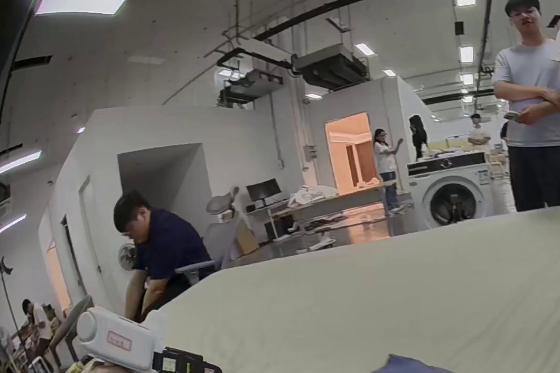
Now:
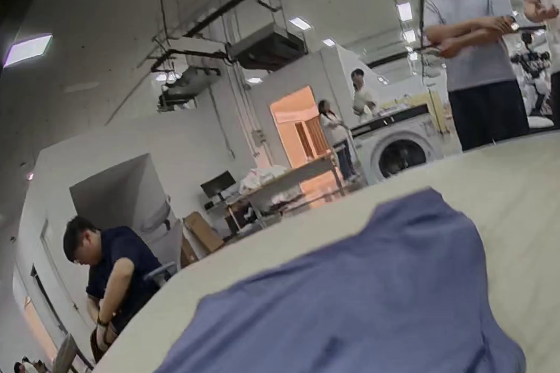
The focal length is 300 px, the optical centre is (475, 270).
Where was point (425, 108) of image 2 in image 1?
[482, 157]
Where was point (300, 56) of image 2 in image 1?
[361, 81]
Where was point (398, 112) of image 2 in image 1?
[455, 156]
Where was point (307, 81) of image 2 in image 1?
[365, 106]
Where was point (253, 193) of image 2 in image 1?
[301, 208]
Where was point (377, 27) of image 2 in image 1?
[437, 65]
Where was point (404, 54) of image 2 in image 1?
[459, 96]
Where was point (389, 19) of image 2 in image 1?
[449, 60]
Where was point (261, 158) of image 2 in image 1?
[309, 173]
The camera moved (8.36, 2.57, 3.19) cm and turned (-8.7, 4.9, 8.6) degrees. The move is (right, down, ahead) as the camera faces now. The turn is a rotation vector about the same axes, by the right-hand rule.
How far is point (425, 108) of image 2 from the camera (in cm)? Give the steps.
Same point in image 1: (482, 157)
Lens distortion: too large to triangulate
Depth by eye ~ 189.6 cm
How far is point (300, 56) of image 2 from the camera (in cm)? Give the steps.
Same point in image 1: (361, 81)
Lens distortion: too large to triangulate
Depth by eye ~ 487.8 cm
